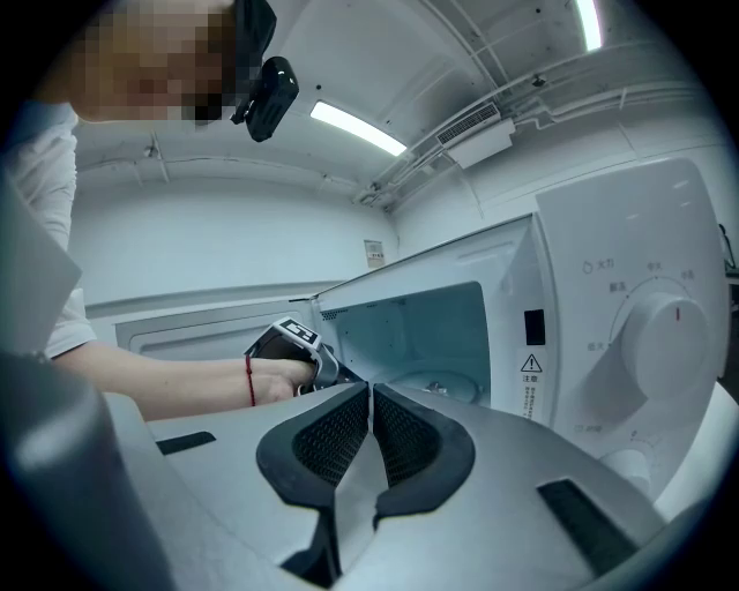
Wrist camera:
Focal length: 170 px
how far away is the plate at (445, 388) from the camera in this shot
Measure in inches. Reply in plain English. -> The camera sees the plate at (445, 388) at a depth of 10.8 in.
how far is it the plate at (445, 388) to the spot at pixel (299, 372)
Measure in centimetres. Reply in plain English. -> The segment joining the plate at (445, 388) and the spot at pixel (299, 372) has a length of 24.2 cm.
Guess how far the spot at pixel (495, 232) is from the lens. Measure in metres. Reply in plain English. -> The camera is separated from the spot at pixel (495, 232) by 0.091 m.
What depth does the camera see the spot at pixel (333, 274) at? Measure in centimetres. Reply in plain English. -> From where the picture was taken, the spot at pixel (333, 274) is about 258.5 cm away.
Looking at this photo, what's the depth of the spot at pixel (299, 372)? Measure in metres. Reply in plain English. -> Measured from the camera, the spot at pixel (299, 372) is 0.181 m away.
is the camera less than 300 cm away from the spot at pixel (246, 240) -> Yep.
